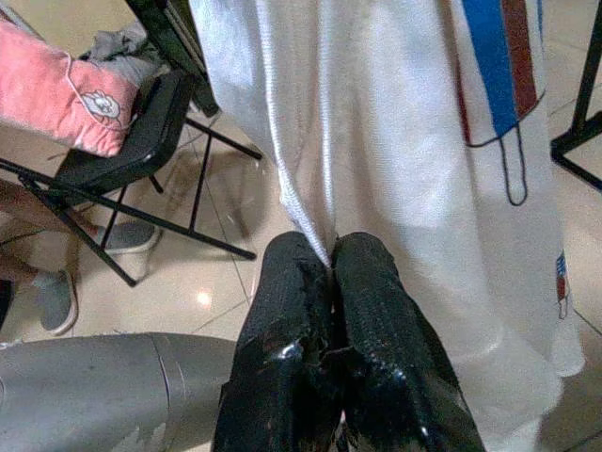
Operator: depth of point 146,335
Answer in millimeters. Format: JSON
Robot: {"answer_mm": 307}
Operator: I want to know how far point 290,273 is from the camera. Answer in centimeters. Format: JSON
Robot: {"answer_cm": 7.2}
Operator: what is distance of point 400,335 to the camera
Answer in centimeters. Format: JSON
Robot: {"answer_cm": 6.1}
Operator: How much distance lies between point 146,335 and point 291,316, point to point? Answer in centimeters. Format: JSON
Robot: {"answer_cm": 28.5}
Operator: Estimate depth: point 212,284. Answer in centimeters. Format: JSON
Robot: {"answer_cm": 101.8}
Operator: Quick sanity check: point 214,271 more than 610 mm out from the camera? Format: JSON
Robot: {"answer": true}
